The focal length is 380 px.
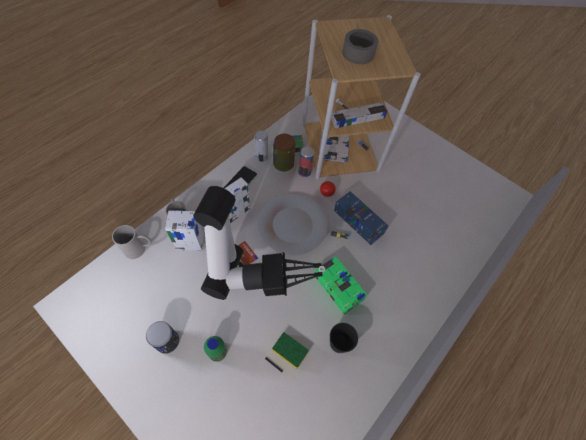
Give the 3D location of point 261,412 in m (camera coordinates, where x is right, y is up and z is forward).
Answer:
(-0.093, -0.562, 1.102)

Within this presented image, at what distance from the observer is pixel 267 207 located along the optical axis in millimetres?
1431

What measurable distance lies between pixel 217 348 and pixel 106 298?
0.44 metres

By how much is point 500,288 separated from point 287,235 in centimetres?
162.0

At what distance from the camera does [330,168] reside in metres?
1.54

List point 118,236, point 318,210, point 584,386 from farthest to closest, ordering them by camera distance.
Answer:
point 584,386 → point 318,210 → point 118,236

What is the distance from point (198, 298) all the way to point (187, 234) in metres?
0.22

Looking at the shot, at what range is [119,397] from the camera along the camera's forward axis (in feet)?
3.61

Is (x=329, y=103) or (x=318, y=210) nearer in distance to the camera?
(x=329, y=103)

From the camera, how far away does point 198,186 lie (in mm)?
1478

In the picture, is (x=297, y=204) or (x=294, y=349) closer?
(x=294, y=349)

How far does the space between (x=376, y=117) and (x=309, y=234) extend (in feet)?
1.59

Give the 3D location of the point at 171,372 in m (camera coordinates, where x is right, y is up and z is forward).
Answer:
(-0.367, -0.463, 1.142)

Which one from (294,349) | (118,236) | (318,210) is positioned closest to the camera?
(294,349)

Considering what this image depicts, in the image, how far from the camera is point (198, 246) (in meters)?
1.31

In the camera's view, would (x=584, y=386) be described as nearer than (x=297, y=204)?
No

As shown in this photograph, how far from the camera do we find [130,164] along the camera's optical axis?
2612mm

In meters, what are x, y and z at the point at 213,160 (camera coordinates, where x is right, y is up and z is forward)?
(-0.562, 0.417, 2.665)

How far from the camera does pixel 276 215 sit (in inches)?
56.15

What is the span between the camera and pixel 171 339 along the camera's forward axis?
1103 mm

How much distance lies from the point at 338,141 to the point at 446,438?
5.134ft

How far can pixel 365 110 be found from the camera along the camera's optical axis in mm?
1338

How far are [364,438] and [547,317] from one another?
5.716ft
